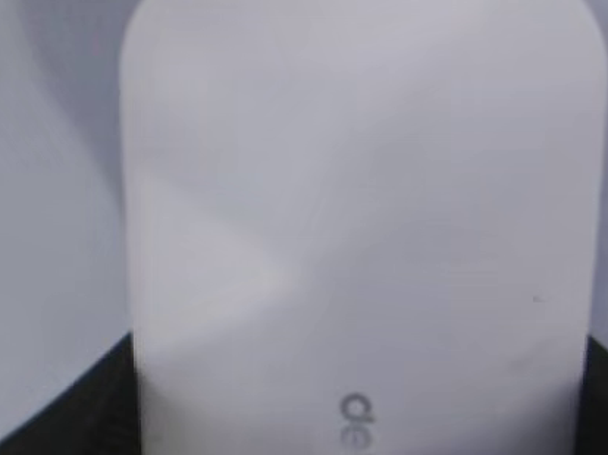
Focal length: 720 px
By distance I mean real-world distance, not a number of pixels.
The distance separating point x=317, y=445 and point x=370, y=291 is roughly 2.4 cm.
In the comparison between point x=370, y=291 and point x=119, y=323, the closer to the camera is point x=370, y=291.
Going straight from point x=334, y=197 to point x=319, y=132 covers 0.8 cm.
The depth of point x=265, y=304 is 9.6 cm.
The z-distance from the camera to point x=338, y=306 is 9.5 cm.
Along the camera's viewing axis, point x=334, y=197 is 9.2 cm out.
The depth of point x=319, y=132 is 9.0 cm.
